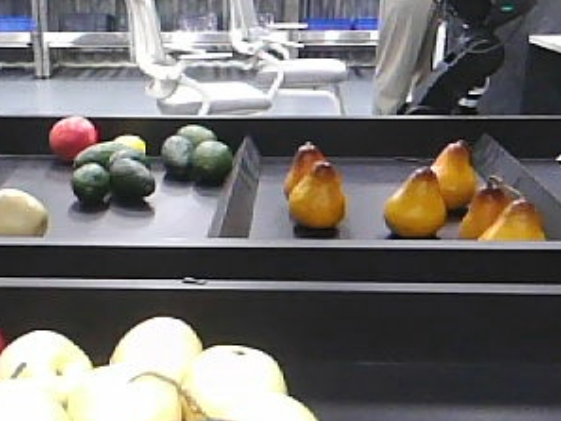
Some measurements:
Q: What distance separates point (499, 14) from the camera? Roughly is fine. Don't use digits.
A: Two hundred forty-eight centimetres
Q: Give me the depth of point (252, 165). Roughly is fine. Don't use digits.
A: One hundred fifty-one centimetres
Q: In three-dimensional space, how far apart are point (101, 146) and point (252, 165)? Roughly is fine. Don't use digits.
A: Twenty-four centimetres
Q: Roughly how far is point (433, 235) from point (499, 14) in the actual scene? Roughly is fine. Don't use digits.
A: One hundred forty-two centimetres
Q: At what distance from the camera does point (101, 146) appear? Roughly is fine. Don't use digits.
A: One hundred forty-six centimetres
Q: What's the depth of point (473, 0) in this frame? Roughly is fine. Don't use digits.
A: Two hundred forty-seven centimetres
